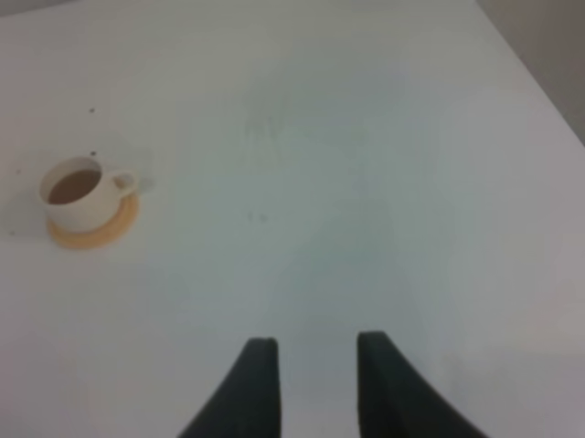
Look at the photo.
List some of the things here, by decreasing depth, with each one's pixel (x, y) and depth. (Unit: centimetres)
1. round wooden coaster: [124, 218]; 48.0 cm
2. white coffee cup: [94, 210]; 45.4 cm

